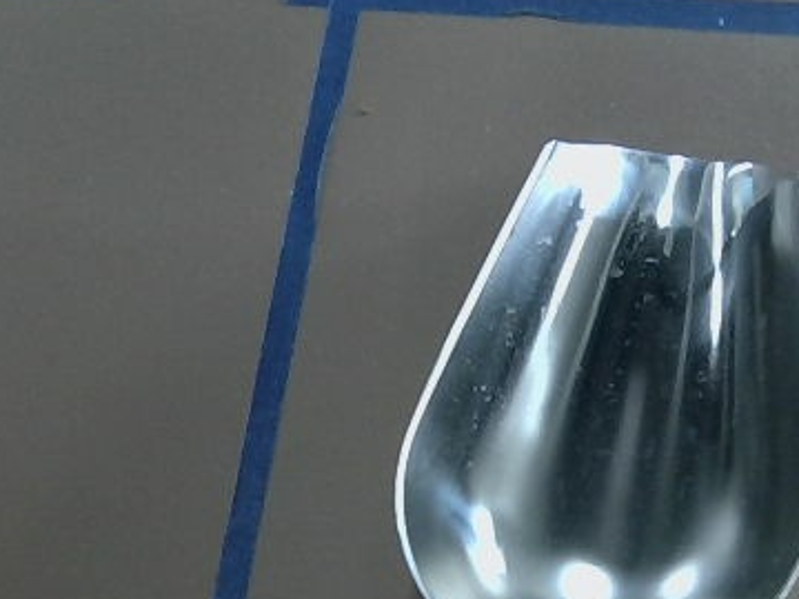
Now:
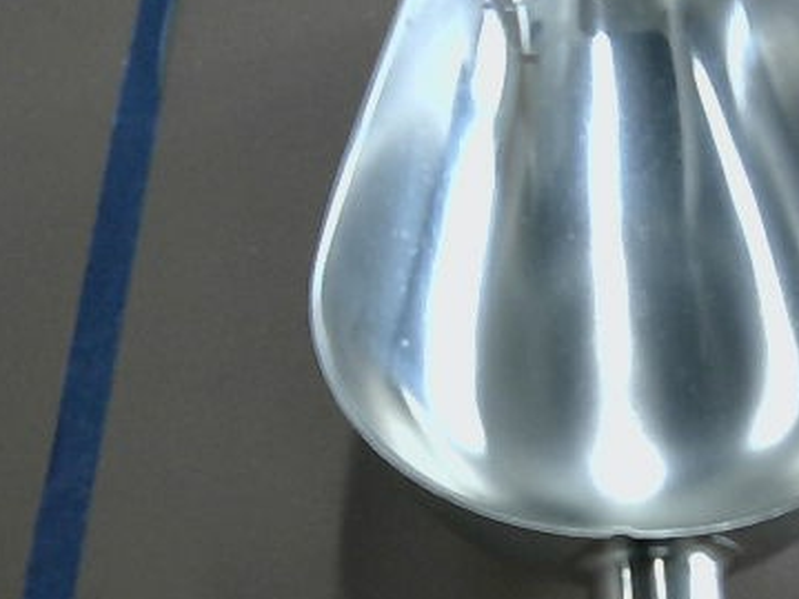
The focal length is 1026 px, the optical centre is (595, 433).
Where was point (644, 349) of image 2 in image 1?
[625, 509]
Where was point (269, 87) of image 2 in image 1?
[394, 229]
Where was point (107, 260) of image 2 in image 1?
[274, 357]
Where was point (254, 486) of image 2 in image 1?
[364, 542]
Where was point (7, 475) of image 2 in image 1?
[205, 509]
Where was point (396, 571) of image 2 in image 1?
out of view
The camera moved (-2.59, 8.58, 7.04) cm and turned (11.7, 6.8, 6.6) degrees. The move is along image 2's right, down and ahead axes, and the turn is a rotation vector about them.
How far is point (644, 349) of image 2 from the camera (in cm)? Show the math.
Same point in image 1: (625, 509)
Lens distortion: small
With the camera's turn undone = (625, 509) rotated by (-11.7, -6.8, -6.6) degrees = (523, 729)
Parallax in y = 729 - 349 = 380 px
Pixels from centre = 729 - 433 = 296 px
Depth = (focal length * move down - pixels from centre * move ahead) / parallax = (1026 * 8.58 - 296 * 7.04) / 380 = (8803.08 - 2083.84) / 380 = 6719.24 / 380 = 17.7 cm
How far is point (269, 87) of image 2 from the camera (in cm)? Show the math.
Same point in image 1: (394, 229)
Lens distortion: small
With the camera's turn undone = (394, 229) rotated by (-11.7, -6.8, -6.6) degrees = (258, 470)
Parallax in y = 470 - 87 = 383 px
Pixels from centre = 470 - 433 = 37 px
Depth = (focal length * move down - pixels from centre * move ahead) / parallax = (1026 * 8.58 - 37 * 7.04) / 383 = (8803.08 - 260.48) / 383 = 8542.6 / 383 = 22.3 cm
